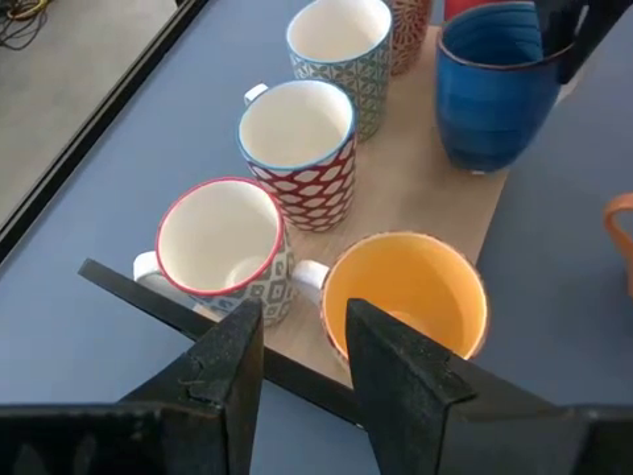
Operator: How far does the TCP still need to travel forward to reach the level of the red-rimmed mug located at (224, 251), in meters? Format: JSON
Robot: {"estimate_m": 0.213}
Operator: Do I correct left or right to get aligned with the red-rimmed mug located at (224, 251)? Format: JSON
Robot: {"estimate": "left"}
